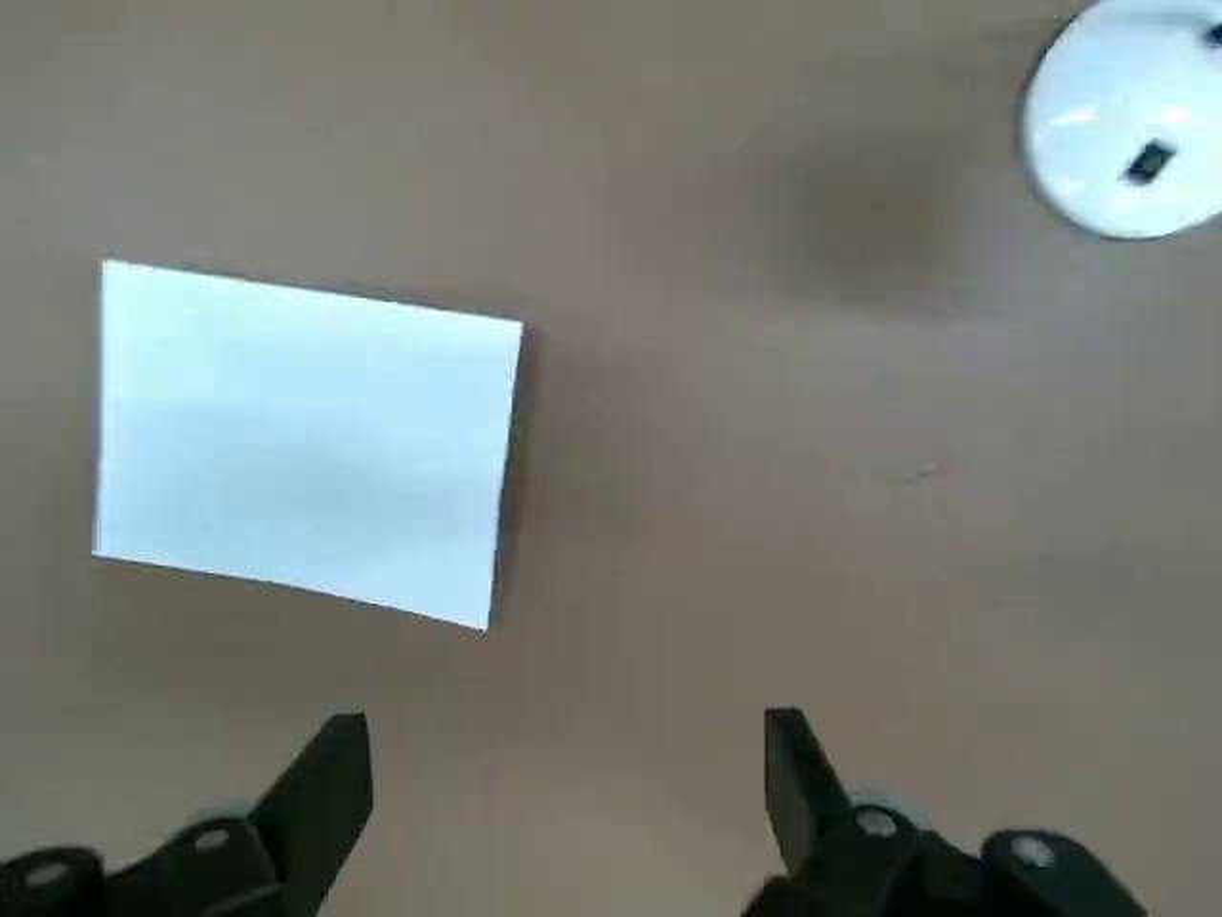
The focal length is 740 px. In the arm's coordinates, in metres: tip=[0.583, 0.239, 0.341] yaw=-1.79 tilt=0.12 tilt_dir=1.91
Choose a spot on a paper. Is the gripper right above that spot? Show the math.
Paper: pixel (302, 438)
Spot straight below the gripper: (652, 454)
Offset right in the image: about -0.236 m
Offset up in the image: about 0.011 m
Image right, in the arm's axes = (cos(yaw), sin(yaw)) = (cos(-1.79), sin(-1.79)) = (-0.217, -0.976)
Image up, in the arm's axes = (-sin(yaw), cos(yaw)) = (0.976, -0.217)
Move = offset right * image right + offset up * image up = -0.236 * (-0.217, -0.976) + 0.011 * (0.976, -0.217) = (0.062, 0.228) m
New position = tip + move = (0.583, 0.239) + (0.062, 0.228) = (0.645, 0.467) m
Length of the move = sqrt(0.062^2 + 0.228^2) = 0.236 m
Lined up (within 0.02 m)? 0.236 >= 0.02, so no
